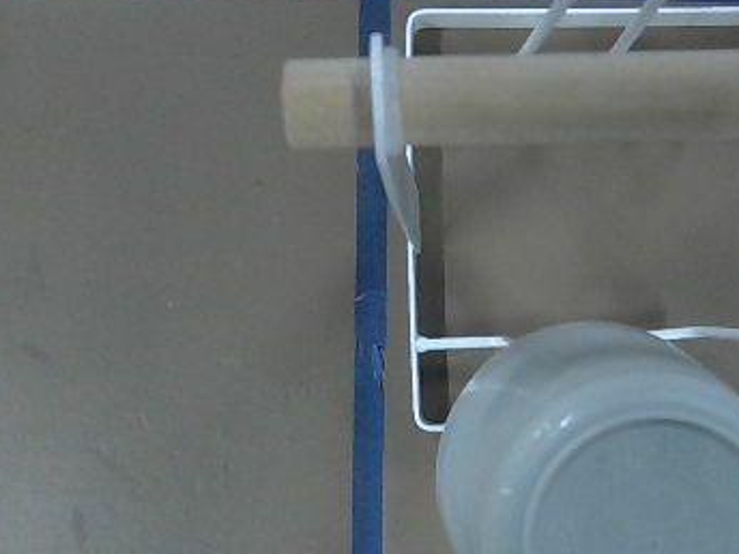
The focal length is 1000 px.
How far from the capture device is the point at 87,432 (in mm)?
333

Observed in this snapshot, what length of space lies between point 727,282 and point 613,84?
0.187 metres

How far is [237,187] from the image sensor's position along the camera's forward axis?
33.4 centimetres

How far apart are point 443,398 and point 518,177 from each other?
0.249 feet

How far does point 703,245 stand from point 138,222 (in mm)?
184

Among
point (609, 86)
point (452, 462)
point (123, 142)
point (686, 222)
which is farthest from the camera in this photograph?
point (123, 142)

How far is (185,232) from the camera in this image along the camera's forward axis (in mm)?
335

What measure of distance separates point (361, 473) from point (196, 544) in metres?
0.059

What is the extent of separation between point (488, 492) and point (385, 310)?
0.159m

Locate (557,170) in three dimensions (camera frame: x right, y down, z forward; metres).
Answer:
(0.061, -0.035, 0.324)

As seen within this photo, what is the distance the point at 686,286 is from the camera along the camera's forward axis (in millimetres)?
317

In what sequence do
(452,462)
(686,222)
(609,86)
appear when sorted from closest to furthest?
(609,86)
(452,462)
(686,222)

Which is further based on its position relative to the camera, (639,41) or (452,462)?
(639,41)

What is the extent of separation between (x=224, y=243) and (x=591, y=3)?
0.470 feet

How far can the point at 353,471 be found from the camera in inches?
12.76

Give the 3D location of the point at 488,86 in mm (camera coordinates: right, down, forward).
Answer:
(18, -29, 152)

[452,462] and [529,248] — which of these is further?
[529,248]

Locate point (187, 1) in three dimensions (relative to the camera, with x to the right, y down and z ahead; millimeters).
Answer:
(-59, -90, 341)

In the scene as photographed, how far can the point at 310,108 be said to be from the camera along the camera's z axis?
0.154 m

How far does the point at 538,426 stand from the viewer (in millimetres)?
166

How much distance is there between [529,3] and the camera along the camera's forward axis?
330 millimetres

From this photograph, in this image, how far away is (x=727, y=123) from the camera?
5.87 inches

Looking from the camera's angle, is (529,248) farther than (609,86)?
Yes
